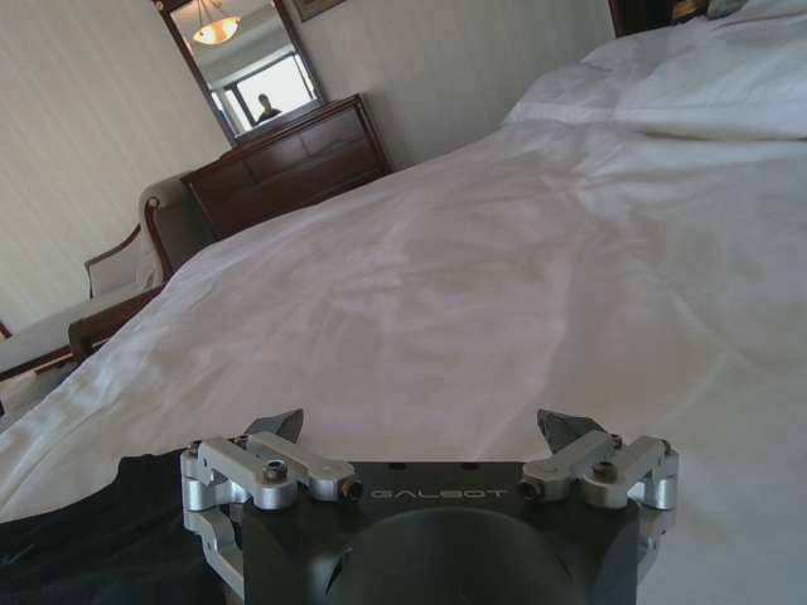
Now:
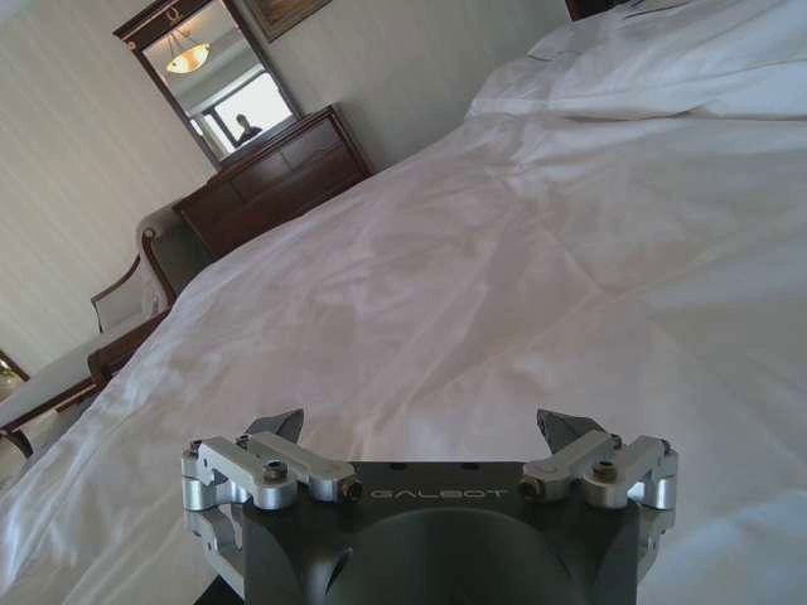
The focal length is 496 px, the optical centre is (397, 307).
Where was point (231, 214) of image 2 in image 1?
[240, 194]
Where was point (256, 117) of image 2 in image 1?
[278, 100]
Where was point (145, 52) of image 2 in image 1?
[173, 16]
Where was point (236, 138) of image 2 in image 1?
[255, 117]
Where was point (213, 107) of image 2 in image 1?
[236, 84]
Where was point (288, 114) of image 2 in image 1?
[311, 98]
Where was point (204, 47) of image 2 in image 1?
[235, 20]
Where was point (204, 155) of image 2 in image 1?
[221, 130]
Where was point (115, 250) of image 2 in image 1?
[116, 215]
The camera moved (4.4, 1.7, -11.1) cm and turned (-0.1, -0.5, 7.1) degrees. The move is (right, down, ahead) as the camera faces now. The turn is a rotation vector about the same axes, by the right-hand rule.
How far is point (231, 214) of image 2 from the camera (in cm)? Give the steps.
Match in image 1: (240, 194)
Lens distortion: small
Corrected for the turn = (240, 194) rotated by (0.1, 0.5, -7.1) degrees = (232, 213)
Shift in x = 232 - 231 = 1 px, too small to triangulate
Estimated depth ≈ 300.1 cm
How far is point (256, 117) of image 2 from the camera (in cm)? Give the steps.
Match in image 1: (278, 100)
Lens distortion: small
Corrected for the turn = (278, 100) rotated by (0.1, 0.5, -7.1) degrees = (258, 115)
Shift in x = 258 - 256 = 2 px, too small to triangulate
Estimated depth ≈ 318.7 cm
